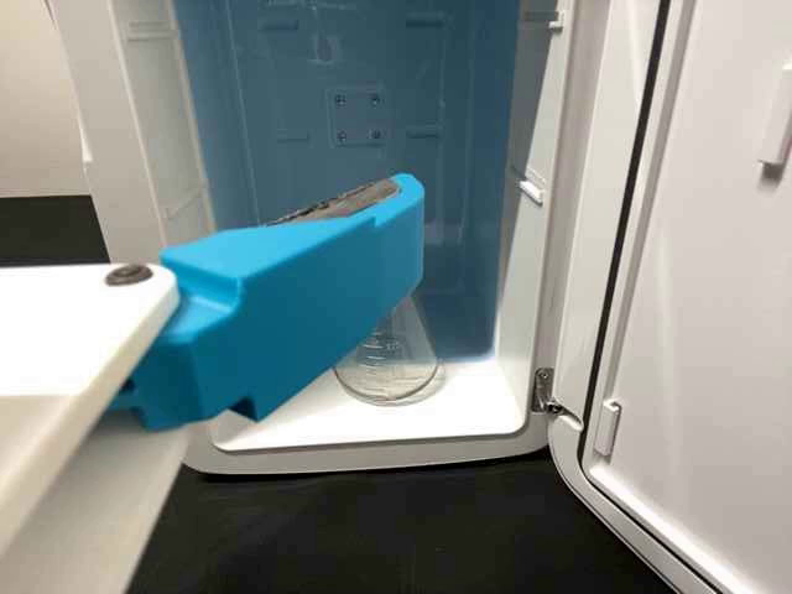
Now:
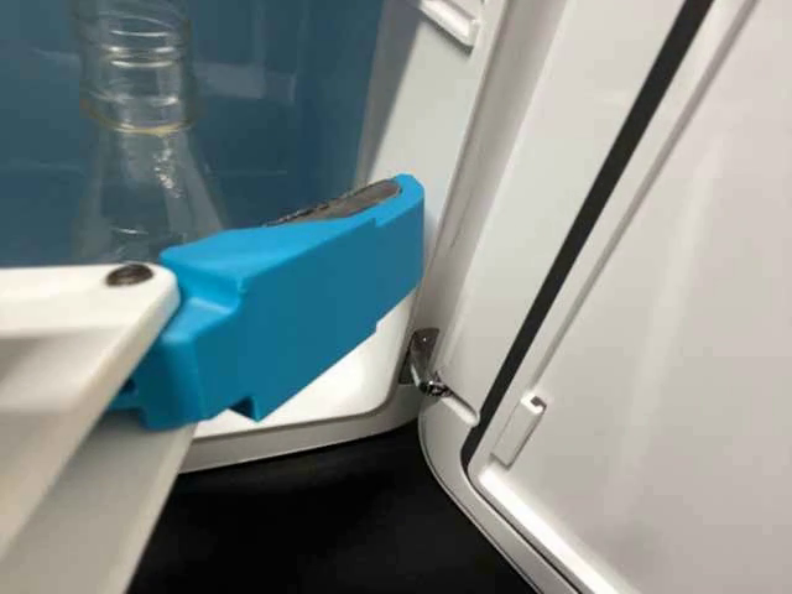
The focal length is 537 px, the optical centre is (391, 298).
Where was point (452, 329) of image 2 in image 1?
[559, 363]
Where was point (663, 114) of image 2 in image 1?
[632, 224]
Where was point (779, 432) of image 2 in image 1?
[734, 389]
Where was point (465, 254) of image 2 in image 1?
[559, 314]
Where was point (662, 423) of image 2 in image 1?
[681, 400]
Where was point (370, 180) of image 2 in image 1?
[506, 281]
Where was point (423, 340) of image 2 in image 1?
[544, 378]
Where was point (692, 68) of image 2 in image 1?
[638, 202]
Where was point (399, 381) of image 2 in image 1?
[532, 410]
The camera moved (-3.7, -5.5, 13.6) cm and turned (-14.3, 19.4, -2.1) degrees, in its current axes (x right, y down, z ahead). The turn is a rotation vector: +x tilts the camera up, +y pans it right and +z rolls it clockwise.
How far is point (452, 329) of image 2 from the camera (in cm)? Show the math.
Same point in image 1: (559, 363)
Lens distortion: small
With the camera's turn undone = (559, 363) rotated by (14.3, -19.4, 2.1) degrees = (371, 230)
Parallax in y = 230 - 329 = -99 px
Pixels from centre = 230 - 298 = -68 px
Depth = (focal length * move down - pixels from centre * move ahead) / parallax = (537 * (-5.5) - (-68) * 13.6) / (-99) = (-2953.5 - (-924.8)) / (-99) = -2028.7 / (-99) = 20.5 cm
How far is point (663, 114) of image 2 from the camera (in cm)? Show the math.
Same point in image 1: (632, 224)
Lens distortion: small
With the camera's turn undone = (632, 224) rotated by (14.3, -19.4, 2.1) degrees = (448, 97)
Parallax in x = 448 - 663 = -215 px
Pixels from centre = 448 - 391 = 57 px
Depth = (focal length * move right - pixels from centre * move ahead) / parallax = (537 * (-3.7) - 57 * 13.6) / (-215) = (-1986.9 - 775.2) / (-215) = -2762.1 / (-215) = 12.8 cm
